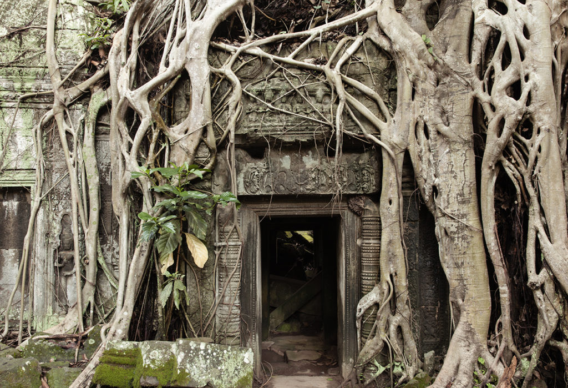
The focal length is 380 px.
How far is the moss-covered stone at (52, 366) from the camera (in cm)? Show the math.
Opposite edges: (40, 366), (69, 363)
Real size ≈ 22.6 cm
Apparent size = √((69 - 40)² + (366 - 363)²) = 29 px
Depth = focal length · real size / apparent size = 380 · 22.6 / 29 = 296.1 cm
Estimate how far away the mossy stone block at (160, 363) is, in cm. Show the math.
Opposite edges: (158, 341), (158, 386)
Real size ≈ 28.7 cm
Apparent size = 386 - 341 = 45 px
Depth = focal length · real size / apparent size = 380 · 28.7 / 45 = 242.4 cm
